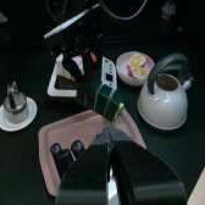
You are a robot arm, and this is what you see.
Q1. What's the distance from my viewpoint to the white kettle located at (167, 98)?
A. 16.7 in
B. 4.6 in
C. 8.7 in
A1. A

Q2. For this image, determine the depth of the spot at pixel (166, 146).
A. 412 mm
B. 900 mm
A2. A

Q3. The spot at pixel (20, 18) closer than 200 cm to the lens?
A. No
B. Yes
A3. B

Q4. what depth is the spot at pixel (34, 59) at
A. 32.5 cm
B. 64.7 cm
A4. B

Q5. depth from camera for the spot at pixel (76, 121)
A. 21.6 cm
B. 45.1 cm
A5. B

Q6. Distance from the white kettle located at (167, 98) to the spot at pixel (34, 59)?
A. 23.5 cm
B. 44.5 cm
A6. B

